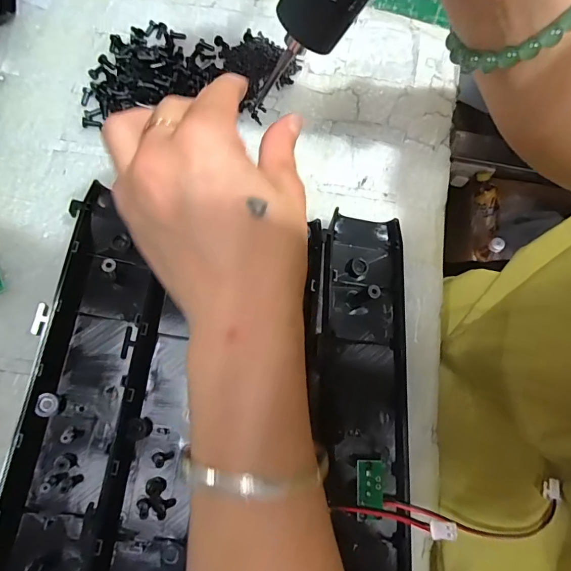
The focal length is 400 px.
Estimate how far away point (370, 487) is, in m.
0.217
